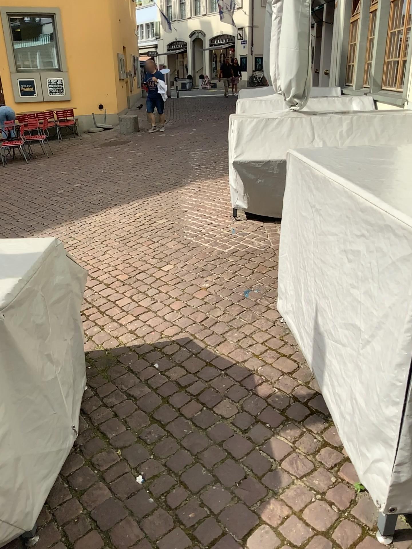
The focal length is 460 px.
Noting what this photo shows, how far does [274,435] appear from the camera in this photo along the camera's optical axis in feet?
6.21

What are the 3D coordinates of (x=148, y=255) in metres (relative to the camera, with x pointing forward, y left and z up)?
(3.87, 0.48, 0.11)

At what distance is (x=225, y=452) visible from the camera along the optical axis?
1.84 metres

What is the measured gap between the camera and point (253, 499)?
5.35 feet

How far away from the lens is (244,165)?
4.07 m

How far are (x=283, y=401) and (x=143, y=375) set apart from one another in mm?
737

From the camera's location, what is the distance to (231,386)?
2221 mm

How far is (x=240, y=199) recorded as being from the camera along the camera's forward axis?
14.1 feet

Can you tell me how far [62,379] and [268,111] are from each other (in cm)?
320

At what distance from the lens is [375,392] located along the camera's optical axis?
1.37 m

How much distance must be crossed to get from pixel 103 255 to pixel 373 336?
2.99m

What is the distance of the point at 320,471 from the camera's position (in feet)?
5.59

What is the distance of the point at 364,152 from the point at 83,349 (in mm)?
1837

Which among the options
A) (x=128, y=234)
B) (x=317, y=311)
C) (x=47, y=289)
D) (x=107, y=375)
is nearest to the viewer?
(x=47, y=289)

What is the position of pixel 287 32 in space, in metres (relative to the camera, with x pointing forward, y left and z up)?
(4.13, -0.75, 2.14)

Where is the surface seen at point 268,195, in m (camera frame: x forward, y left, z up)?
(4.14, -0.57, 0.67)

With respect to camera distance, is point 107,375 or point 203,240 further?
point 203,240

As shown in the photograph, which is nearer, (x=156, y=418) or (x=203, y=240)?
(x=156, y=418)

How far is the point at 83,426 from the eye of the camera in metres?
2.05

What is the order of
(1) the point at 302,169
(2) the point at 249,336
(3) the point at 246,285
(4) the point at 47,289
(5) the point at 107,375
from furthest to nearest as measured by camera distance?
(3) the point at 246,285, (2) the point at 249,336, (5) the point at 107,375, (1) the point at 302,169, (4) the point at 47,289

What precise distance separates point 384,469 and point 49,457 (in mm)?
1140

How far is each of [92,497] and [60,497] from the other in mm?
127

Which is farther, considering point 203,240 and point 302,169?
point 203,240
